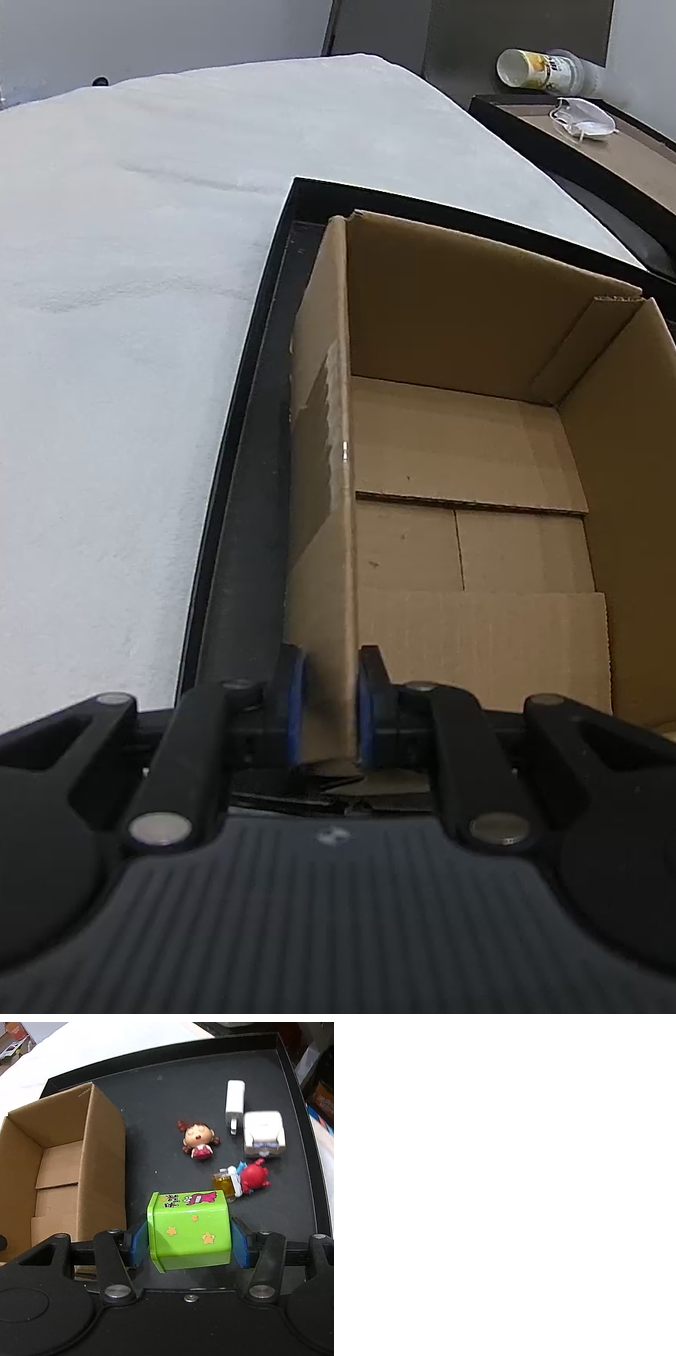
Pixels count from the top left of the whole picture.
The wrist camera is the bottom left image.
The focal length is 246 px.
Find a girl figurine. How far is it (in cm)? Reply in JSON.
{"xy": [198, 1139], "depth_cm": 26.3}
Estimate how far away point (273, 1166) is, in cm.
26.1
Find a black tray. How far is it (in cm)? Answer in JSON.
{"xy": [151, 1082], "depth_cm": 34.7}
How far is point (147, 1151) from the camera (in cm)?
30.0
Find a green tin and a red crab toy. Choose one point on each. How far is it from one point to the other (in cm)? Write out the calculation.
Green tin: at (190, 1231), depth ≈ 12.6 cm
Red crab toy: at (244, 1180), depth ≈ 24.0 cm
Gap across the image ≈ 5.7 cm
Depth gap = 24.0 − 12.6 = 11.4 cm
Total distance = √(gap across the image² + depth gap²) = √(5.7² + 11.4²) = 12.7 cm
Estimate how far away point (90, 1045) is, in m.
0.46
